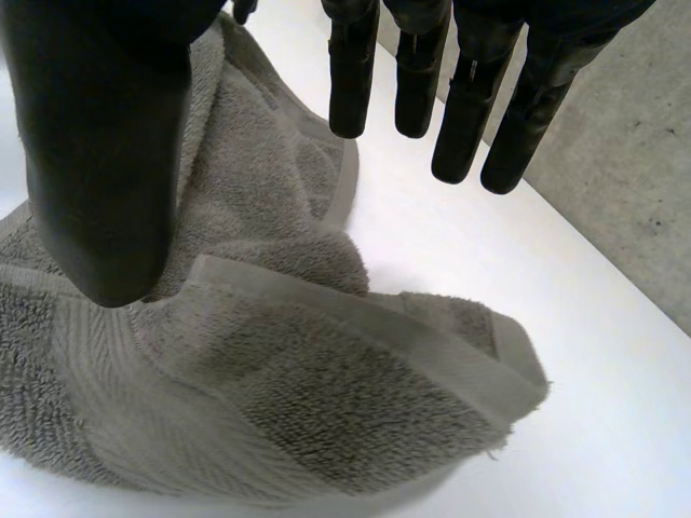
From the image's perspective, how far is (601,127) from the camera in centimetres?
58.9

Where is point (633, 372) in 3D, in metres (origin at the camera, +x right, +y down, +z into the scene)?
(0.304, 0.123, 0.440)

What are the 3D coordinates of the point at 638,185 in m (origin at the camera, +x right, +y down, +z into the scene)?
(0.399, -0.095, 0.567)

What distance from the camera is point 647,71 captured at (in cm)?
54.2

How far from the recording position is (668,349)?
0.504 meters

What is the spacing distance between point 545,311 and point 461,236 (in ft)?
0.382

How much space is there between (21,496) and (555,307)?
0.464m

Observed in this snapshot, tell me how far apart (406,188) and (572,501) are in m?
0.323

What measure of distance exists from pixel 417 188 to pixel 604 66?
33.7cm

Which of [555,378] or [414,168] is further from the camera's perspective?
[414,168]

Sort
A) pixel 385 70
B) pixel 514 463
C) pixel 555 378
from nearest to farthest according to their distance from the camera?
1. pixel 514 463
2. pixel 555 378
3. pixel 385 70

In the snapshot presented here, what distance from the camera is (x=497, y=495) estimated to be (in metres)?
0.286

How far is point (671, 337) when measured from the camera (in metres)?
0.527

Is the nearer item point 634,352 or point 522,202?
point 634,352

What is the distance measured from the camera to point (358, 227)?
395 mm

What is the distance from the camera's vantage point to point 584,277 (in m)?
0.533

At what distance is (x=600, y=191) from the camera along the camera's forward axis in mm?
601

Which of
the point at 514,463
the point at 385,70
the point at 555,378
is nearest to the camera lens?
the point at 514,463

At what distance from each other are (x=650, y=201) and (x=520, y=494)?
459 mm

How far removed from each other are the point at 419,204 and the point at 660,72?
0.368 meters

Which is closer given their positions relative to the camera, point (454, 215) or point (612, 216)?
point (454, 215)

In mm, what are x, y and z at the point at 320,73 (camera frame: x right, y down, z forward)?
(-31, -259, 604)

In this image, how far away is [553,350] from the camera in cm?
40.8
